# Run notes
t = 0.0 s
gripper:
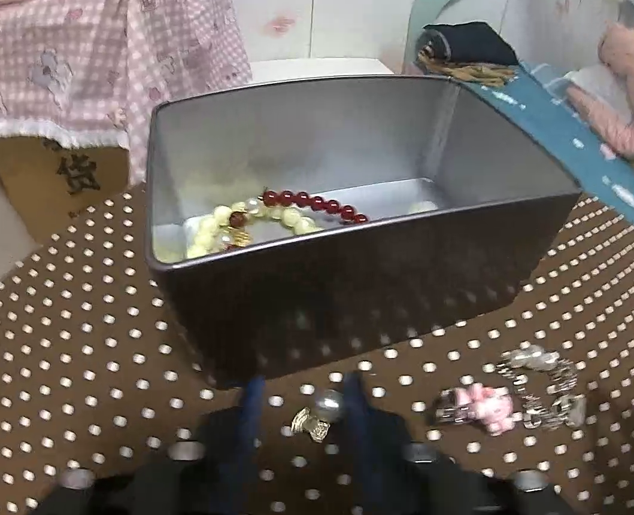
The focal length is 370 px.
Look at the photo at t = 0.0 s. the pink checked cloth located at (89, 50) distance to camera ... 0.444 m
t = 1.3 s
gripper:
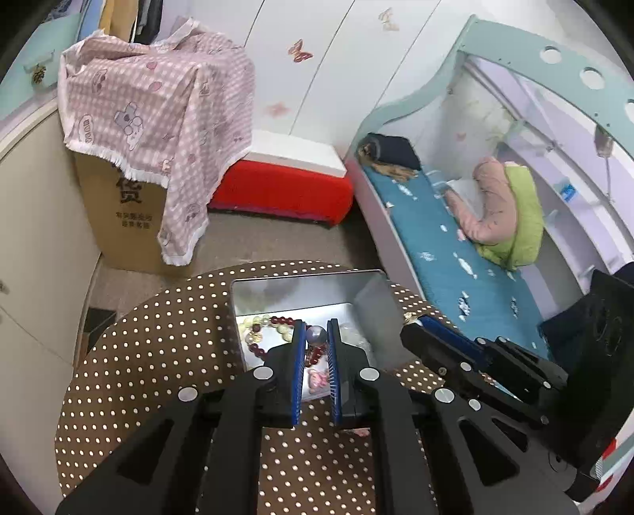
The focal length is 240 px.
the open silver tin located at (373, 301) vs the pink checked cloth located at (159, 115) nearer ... the open silver tin
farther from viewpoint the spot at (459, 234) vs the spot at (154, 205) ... the spot at (459, 234)
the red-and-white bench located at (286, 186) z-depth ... 1.154 m
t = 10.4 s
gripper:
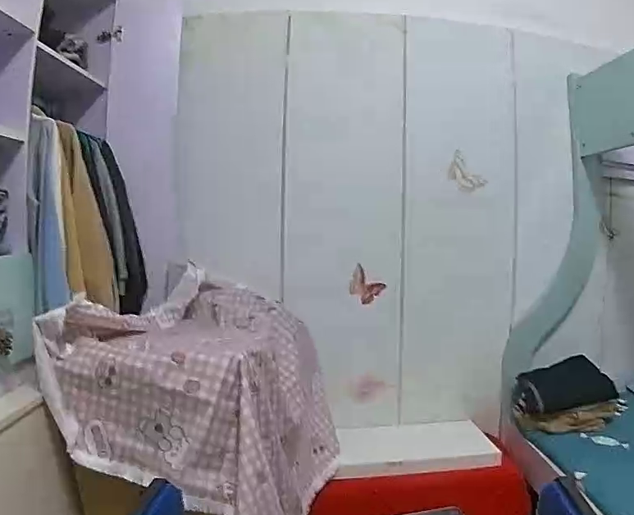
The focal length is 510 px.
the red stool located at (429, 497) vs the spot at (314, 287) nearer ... the red stool located at (429, 497)
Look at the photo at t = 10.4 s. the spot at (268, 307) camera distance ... 1.453 m
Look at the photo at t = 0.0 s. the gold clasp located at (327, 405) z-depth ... 0.115 m
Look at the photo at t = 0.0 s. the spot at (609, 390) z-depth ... 0.125 m
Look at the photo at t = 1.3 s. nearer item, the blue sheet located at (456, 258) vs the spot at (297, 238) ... the blue sheet located at (456, 258)
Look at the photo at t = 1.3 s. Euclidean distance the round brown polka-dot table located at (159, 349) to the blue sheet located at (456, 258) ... 1.177 m
